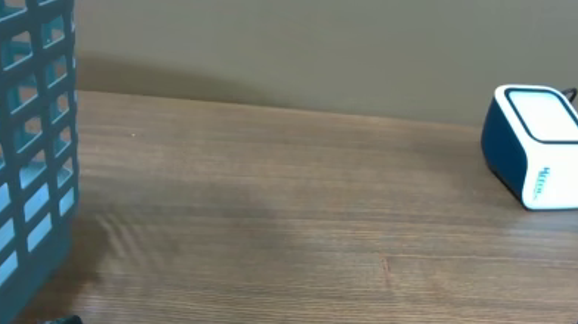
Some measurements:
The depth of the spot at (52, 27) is 29.8cm.
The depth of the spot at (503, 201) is 46.5cm.
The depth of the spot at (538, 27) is 55.9cm.
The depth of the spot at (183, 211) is 42.0cm.
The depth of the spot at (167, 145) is 52.2cm.
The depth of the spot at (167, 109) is 59.7cm.
